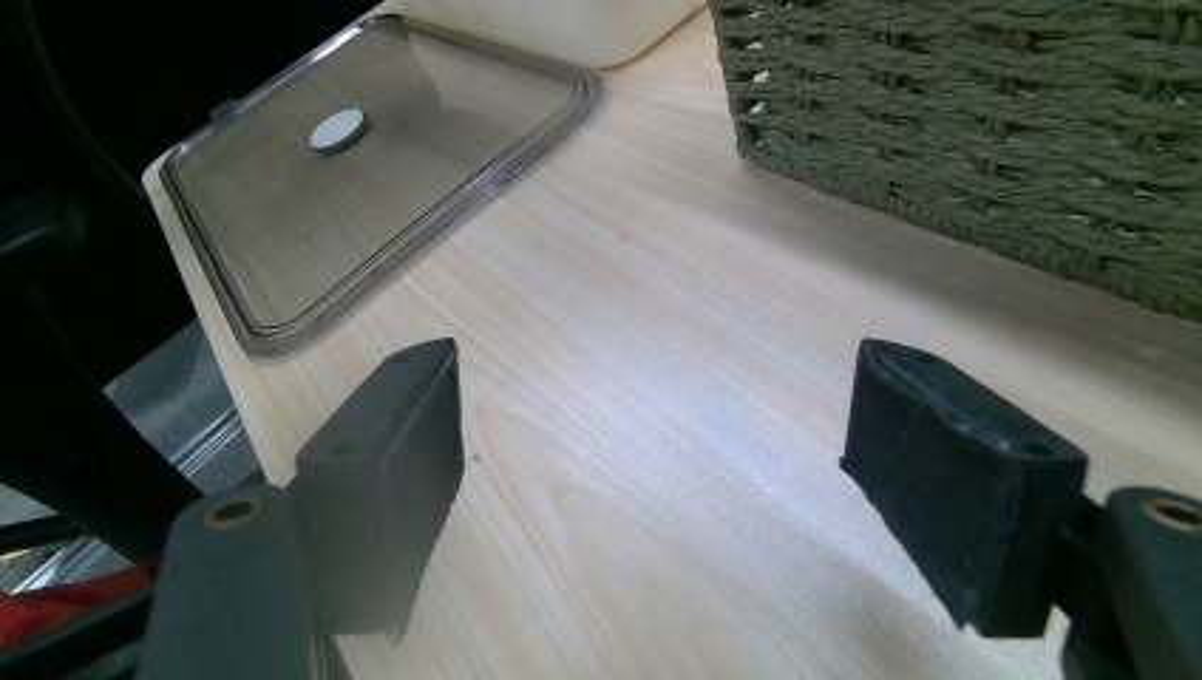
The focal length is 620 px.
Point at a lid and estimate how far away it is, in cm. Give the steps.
Position in the image: (361, 151)
Endpoints: (206, 270), (509, 51)
Apparent span = √((509 − 206)² + (270 − 51)²) = 374 px
Physical span ≈ 20.1 cm
Distance from the camera = focal length × physical span / apparent span = 620 × 20.1 / 374 = 33.3 cm
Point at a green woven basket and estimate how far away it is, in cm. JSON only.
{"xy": [996, 120], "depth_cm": 14.4}
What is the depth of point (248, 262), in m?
0.308
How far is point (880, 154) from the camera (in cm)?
17.6
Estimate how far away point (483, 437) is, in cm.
19.1
